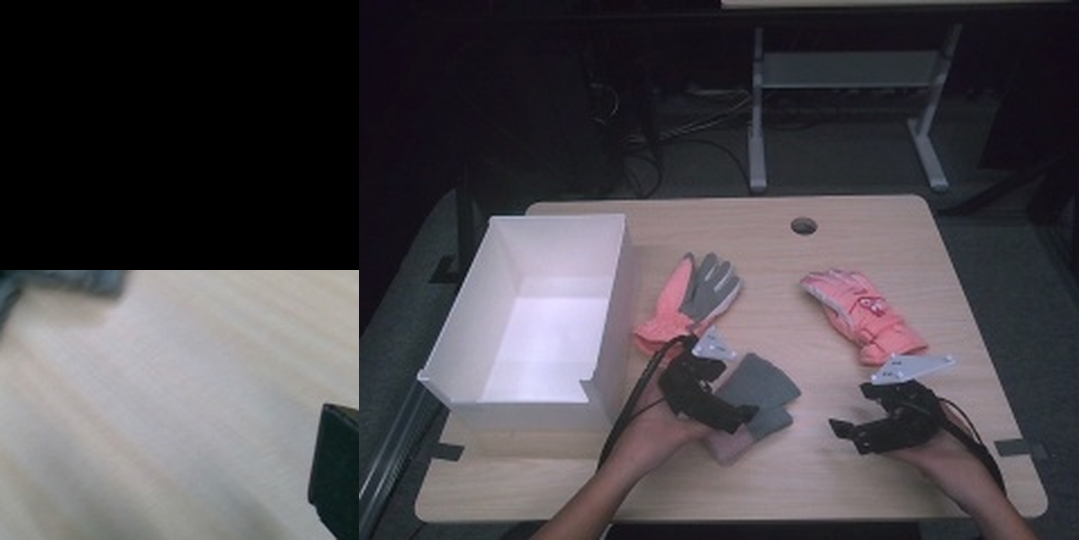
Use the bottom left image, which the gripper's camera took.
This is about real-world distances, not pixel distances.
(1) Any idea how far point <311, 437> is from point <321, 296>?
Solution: 5.0 centimeters
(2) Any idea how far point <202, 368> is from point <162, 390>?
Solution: 1.5 centimeters
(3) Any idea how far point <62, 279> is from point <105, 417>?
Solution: 5.0 centimeters
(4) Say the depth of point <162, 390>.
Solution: 14.4 centimeters
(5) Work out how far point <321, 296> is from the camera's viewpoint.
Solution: 16.1 centimeters
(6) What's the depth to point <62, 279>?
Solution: 15.0 centimeters
